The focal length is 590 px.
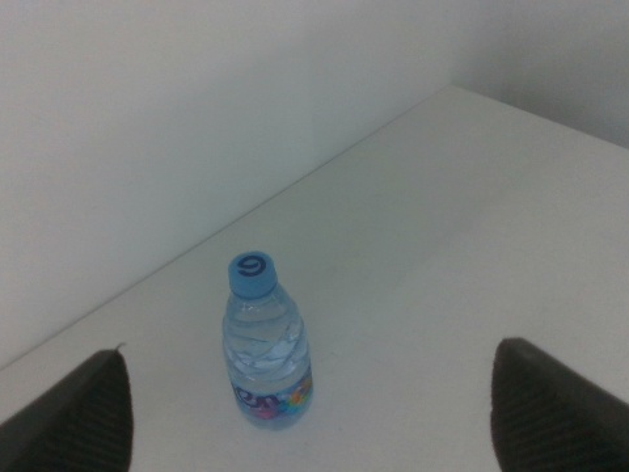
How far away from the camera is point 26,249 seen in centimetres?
51.9

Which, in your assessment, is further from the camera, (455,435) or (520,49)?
(520,49)

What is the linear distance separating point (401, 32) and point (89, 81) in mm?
416

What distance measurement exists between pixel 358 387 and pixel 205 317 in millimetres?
183

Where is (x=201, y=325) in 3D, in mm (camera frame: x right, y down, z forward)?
(-118, 94, 614)

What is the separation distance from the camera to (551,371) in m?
0.101

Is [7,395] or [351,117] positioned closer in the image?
[7,395]

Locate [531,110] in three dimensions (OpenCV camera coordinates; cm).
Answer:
(33.5, -19.4, 93.9)

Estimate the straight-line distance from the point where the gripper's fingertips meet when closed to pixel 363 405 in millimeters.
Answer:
422

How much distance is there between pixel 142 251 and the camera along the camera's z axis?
24.03 inches

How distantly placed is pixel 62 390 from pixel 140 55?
470 millimetres

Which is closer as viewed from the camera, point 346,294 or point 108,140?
point 108,140

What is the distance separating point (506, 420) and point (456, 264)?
53.7 centimetres

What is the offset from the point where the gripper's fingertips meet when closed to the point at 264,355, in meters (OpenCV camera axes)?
(-0.034, 0.051, 0.288)

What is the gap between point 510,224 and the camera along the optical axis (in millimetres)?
672

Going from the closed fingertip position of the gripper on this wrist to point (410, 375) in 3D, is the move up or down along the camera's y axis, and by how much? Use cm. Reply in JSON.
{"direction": "down", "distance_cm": 9.5}

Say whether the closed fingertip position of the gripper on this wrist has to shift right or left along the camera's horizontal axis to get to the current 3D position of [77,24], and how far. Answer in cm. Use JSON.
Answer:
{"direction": "left", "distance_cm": 18.6}

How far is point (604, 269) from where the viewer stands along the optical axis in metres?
0.607

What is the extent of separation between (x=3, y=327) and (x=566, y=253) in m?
0.557

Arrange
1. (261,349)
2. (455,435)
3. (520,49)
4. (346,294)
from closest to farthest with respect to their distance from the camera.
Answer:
(261,349) < (455,435) < (346,294) < (520,49)

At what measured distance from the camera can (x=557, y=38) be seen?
845mm

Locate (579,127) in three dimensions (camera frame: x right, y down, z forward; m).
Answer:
(0.389, -0.159, 0.893)

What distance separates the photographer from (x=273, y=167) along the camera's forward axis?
69.5cm

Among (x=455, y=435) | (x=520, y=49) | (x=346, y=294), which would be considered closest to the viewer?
(x=455, y=435)

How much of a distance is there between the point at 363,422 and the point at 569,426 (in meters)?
0.440

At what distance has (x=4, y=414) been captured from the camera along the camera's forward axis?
542 millimetres

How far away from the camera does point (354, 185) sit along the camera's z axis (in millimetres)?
766
